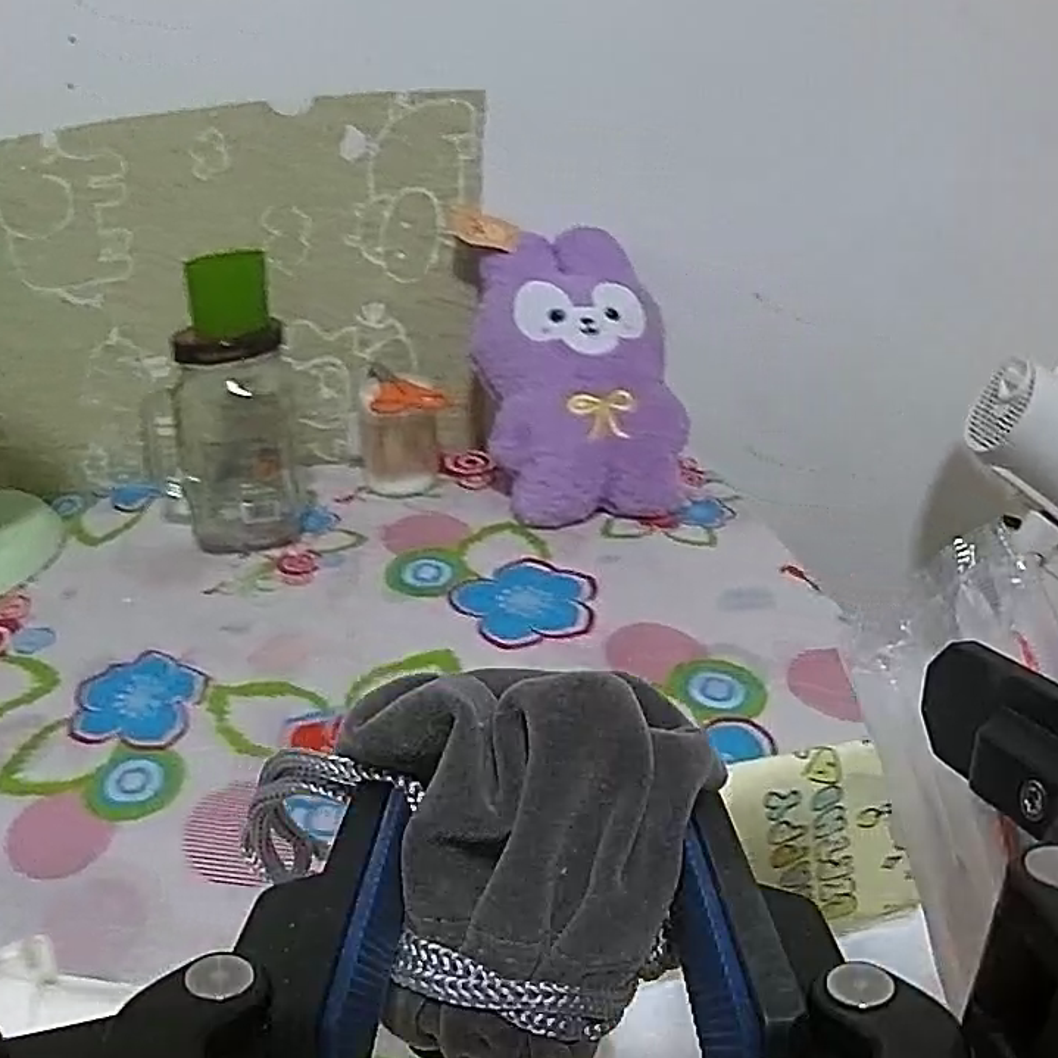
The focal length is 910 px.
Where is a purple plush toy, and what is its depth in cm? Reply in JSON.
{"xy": [565, 339], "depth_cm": 58.0}
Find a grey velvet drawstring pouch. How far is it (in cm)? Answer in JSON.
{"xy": [558, 783], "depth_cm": 10.9}
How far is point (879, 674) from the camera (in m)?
0.145
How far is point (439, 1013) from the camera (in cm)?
10.9
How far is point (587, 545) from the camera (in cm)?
56.7
